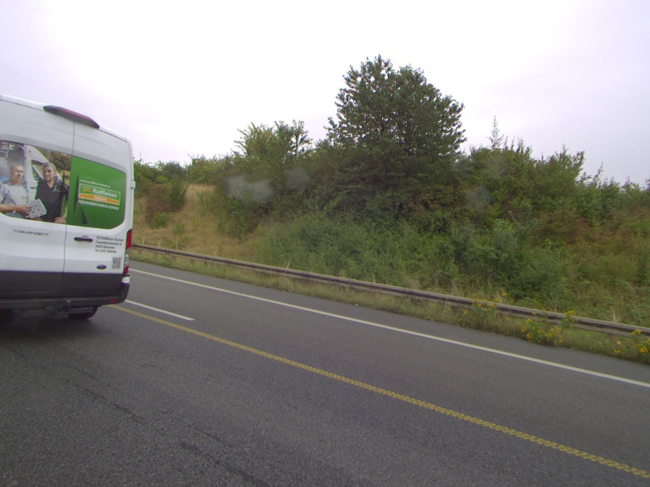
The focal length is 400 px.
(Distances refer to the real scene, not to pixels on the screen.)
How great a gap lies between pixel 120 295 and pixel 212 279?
395 inches

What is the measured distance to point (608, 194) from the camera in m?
18.6

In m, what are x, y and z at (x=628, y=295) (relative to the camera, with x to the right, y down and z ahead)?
(10.40, 1.73, 13.69)

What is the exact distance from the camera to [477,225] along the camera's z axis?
62.9ft

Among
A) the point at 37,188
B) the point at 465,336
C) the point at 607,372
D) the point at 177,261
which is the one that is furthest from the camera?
the point at 177,261

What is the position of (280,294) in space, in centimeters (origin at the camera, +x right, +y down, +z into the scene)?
(-148, 162, 1330)

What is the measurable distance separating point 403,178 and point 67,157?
59.3ft

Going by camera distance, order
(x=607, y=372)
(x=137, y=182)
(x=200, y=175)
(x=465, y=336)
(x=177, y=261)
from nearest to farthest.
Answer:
1. (x=137, y=182)
2. (x=607, y=372)
3. (x=465, y=336)
4. (x=177, y=261)
5. (x=200, y=175)

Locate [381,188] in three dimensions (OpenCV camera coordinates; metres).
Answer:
(3.00, -2.81, 21.24)

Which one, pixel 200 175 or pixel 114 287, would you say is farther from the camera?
pixel 200 175

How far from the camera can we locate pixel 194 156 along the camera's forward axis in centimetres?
4413

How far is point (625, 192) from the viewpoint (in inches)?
763

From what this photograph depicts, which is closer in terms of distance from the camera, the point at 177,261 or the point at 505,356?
the point at 505,356

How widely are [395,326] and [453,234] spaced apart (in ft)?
33.8

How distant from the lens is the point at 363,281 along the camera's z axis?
53.6 ft

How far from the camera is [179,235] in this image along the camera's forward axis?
81.7 feet

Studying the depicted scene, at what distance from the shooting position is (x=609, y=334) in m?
10.4

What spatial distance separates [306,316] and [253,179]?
20563 millimetres

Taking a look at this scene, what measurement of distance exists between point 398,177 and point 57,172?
19283 mm

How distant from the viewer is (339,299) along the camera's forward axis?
13573 mm

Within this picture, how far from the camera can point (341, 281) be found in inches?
557

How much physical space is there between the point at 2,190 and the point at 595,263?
58.9ft

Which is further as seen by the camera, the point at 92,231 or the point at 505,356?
the point at 505,356
